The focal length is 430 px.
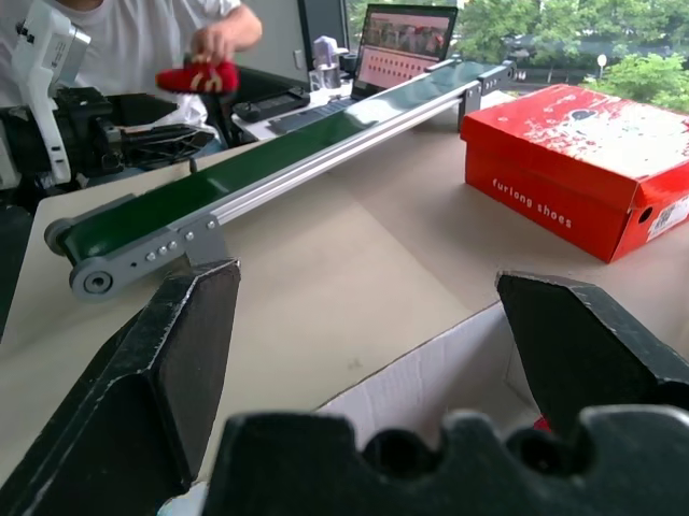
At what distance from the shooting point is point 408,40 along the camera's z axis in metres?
0.68

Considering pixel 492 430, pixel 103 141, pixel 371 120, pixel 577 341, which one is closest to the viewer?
pixel 492 430

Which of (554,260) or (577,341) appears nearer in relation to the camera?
(577,341)

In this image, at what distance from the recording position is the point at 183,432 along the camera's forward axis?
6.5 centimetres

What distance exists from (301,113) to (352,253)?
539mm

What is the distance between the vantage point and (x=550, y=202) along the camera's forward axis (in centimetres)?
37.2

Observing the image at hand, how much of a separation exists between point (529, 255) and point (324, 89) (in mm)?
641

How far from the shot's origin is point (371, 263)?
0.39 m

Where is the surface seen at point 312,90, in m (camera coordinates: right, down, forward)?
(-0.057, -0.352, 0.886)

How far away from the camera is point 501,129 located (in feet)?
1.27

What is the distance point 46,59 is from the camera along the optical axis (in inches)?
10.55

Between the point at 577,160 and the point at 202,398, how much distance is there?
0.35m

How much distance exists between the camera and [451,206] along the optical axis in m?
0.44

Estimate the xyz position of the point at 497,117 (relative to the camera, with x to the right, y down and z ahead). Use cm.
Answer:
(15.2, -13.6, 40.7)

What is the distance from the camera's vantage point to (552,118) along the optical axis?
38.8 cm

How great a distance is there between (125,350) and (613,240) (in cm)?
37.1

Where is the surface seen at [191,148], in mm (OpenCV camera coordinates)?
(-117, -86, 333)

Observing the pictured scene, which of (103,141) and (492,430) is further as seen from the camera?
(103,141)

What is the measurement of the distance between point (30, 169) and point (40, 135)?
0.081 ft

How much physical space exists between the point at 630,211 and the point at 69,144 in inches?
16.12

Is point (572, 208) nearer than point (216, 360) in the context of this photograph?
No

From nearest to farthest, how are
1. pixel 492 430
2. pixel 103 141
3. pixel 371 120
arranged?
pixel 492 430 → pixel 103 141 → pixel 371 120

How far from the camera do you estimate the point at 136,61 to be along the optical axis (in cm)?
86.6
